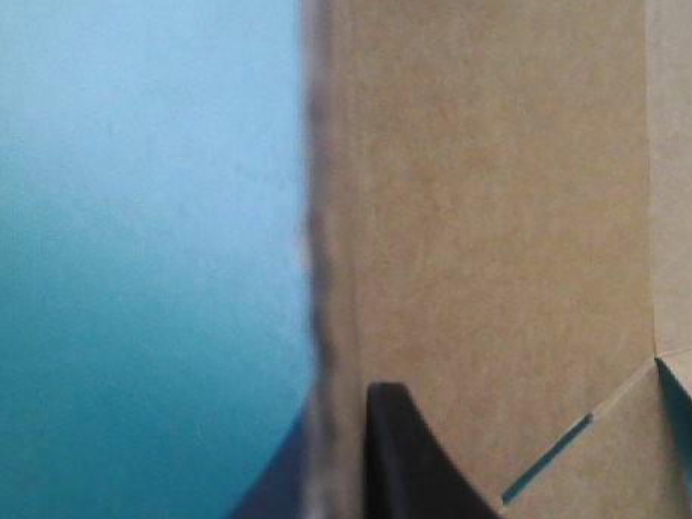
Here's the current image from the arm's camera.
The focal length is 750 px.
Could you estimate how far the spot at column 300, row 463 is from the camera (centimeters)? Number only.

9.2

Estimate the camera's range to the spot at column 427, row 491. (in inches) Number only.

3.3

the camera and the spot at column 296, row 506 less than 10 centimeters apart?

Yep

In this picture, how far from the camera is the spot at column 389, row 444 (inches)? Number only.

3.7

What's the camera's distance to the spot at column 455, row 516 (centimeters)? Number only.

8.0

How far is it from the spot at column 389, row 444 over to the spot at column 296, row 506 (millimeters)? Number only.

17

